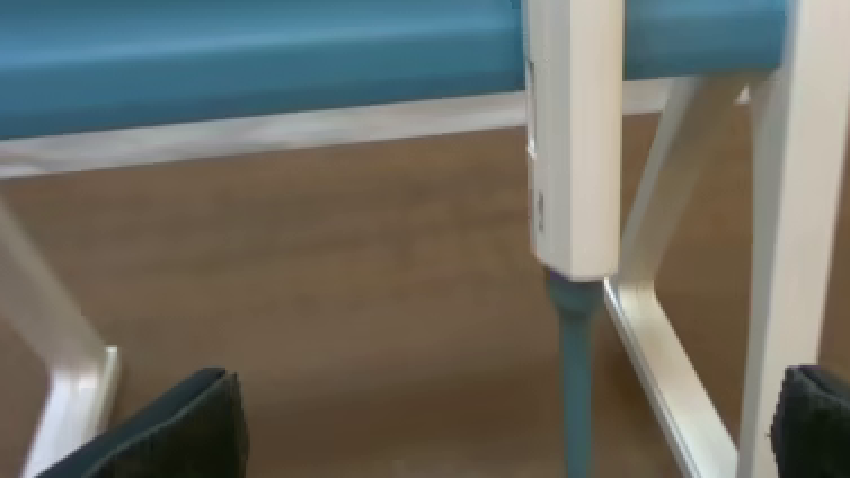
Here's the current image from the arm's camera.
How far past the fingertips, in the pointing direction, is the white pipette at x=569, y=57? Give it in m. It's 0.110 m.
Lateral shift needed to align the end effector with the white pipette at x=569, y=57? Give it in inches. Something like 0.5 in to the right.
